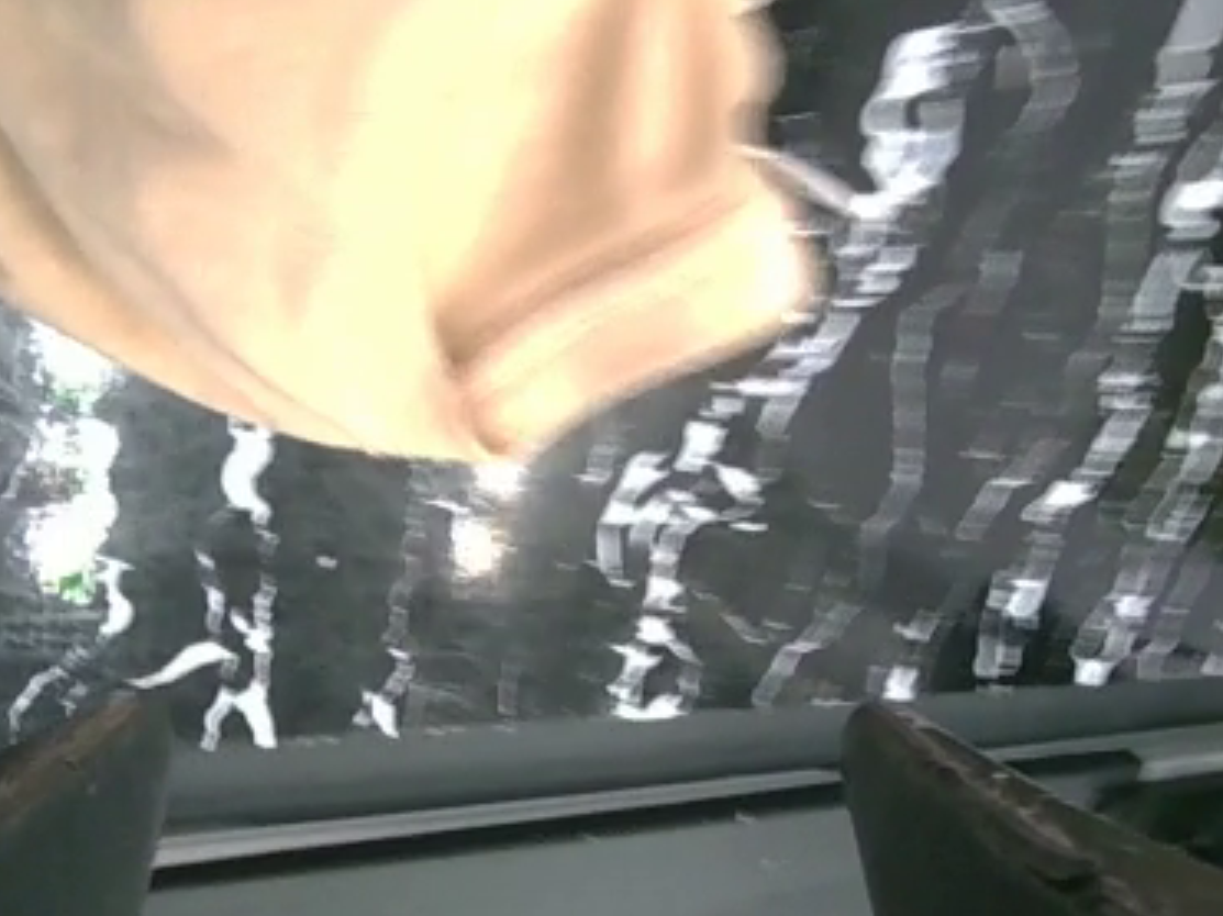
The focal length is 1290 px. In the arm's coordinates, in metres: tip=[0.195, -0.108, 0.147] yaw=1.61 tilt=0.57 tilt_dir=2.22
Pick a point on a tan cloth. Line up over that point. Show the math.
Tan cloth: pixel (331, 84)
Spot straight below the gripper: (222, 367)
Gap right in the picture ≈ 0.016 m
Gap up in the picture ≈ 0.053 m
Picture right, in the arm's axes = (cos(yaw), sin(yaw)) = (cos(1.61), sin(1.61)) = (-0.039, 0.999)
Picture up, in the arm's axes = (-sin(yaw), cos(yaw)) = (-0.999, -0.039)
Move = gap right × picture right + gap up × picture up = 0.016 × (-0.039, 0.999) + 0.053 × (-0.999, -0.039) = (-0.054, 0.014) m
Target = tip + move = (0.195, -0.108) + (-0.054, 0.014) = (0.141, -0.094) m
Distance to move = √((-0.054)² + 0.014²) = 0.056 m
Already lined up (within 0.02 m)? 0.056 ≥ 0.02, so no
